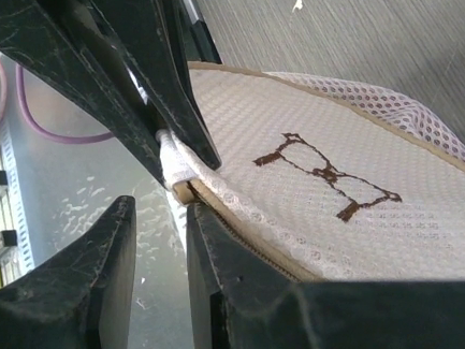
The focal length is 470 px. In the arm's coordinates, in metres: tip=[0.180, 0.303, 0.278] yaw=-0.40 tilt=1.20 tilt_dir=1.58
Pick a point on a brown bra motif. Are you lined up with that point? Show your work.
Brown bra motif: at (331, 176)
Spot straight below the gripper: (426, 213)
Offset right in the picture ≈ 0.022 m, after correcting for the viewing angle (in raw pixels, the point is left of the landing spot)
Offset up in the picture ≈ 0.014 m
Picture right, in the arm's axes = (cos(yaw), sin(yaw)) = (cos(-0.40), sin(-0.40)) = (0.921, -0.389)
Picture up, in the arm's axes = (-sin(yaw), cos(yaw)) = (0.389, 0.921)
Move = offset right × picture right + offset up × picture up = 0.022 × (0.921, -0.389) + 0.014 × (0.389, 0.921) = (0.026, 0.004) m
Goal = tip + move = (0.180, 0.303) + (0.026, 0.004) = (0.206, 0.307) m
Length of the move = √(0.026² + 0.004²) = 0.026 m
Lined up (within 0.02 m)? 0.026 ≥ 0.02, so no
